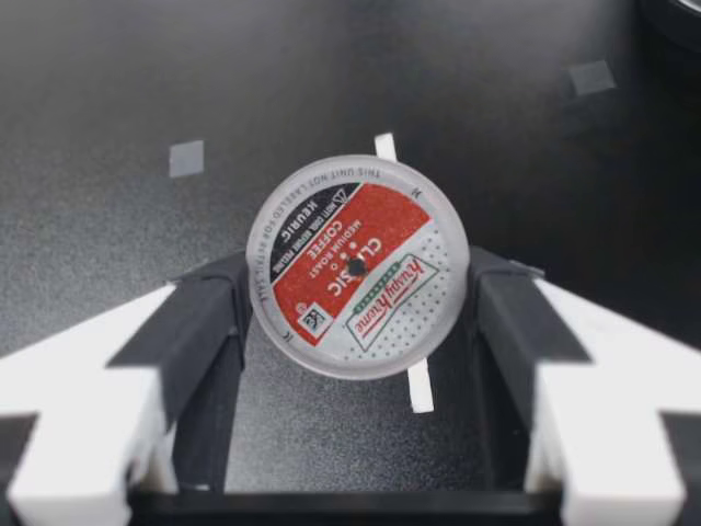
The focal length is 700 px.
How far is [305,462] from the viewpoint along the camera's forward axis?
28.9 centimetres

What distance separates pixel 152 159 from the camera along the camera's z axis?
0.382m

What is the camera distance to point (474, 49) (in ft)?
1.236

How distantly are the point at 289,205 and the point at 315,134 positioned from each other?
0.833 feet

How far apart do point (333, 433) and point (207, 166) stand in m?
0.163

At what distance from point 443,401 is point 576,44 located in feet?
0.675

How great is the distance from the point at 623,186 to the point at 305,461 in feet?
0.623

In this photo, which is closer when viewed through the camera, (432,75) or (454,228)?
(454,228)

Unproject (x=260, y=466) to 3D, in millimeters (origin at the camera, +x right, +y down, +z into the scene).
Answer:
(-36, 81, 292)

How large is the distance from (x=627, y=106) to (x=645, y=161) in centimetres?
3.4

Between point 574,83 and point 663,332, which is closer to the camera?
point 663,332

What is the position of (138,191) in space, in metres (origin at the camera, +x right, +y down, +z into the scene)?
(-0.112, -0.044, 0.374)

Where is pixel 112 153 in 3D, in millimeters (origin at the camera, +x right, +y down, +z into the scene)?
(-131, -67, 389)

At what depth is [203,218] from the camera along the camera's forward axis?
0.358m

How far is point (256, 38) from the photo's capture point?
41.1 centimetres

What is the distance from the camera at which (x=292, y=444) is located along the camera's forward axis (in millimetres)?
294

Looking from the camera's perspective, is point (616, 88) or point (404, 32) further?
point (404, 32)

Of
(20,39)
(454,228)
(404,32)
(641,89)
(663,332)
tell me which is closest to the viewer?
(454,228)

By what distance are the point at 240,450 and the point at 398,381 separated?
7.3 cm

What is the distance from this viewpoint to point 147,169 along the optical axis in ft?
1.245

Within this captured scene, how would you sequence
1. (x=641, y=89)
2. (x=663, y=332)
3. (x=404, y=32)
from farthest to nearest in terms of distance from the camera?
1. (x=404, y=32)
2. (x=641, y=89)
3. (x=663, y=332)

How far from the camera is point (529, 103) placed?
353mm

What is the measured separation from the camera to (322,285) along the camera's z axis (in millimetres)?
122
